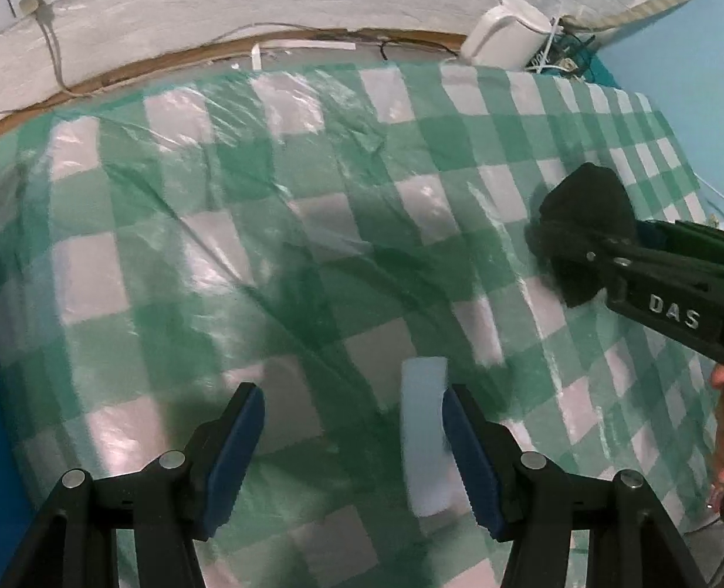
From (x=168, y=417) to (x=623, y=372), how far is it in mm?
272

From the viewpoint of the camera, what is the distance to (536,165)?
0.697ft

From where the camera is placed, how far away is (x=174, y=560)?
44 mm

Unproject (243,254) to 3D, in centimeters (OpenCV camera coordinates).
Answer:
(-4.9, -1.7, 14.3)

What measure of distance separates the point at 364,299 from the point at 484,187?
0.331ft

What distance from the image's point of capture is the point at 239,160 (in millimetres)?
148

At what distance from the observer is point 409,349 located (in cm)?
16.0

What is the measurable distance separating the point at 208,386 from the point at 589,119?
13.18 inches

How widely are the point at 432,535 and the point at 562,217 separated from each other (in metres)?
0.168

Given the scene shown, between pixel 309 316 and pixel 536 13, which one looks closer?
pixel 309 316

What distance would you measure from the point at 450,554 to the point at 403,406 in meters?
0.086

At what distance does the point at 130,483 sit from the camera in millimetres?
64

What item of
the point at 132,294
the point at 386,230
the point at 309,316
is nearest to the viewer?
the point at 132,294

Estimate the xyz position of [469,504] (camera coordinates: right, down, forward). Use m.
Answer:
(0.053, 0.103, 0.150)

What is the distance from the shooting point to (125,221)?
0.124 meters

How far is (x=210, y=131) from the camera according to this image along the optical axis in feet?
0.470

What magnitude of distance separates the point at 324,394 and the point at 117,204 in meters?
0.121

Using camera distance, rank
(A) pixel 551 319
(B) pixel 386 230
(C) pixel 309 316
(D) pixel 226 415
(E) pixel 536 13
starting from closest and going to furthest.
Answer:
(D) pixel 226 415, (C) pixel 309 316, (B) pixel 386 230, (A) pixel 551 319, (E) pixel 536 13

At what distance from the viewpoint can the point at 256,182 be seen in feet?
0.492

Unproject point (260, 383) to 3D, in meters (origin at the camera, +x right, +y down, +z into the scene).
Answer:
(-0.039, 0.035, 0.134)

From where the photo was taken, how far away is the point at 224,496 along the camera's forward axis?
73mm

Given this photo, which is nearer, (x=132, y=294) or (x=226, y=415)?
(x=226, y=415)
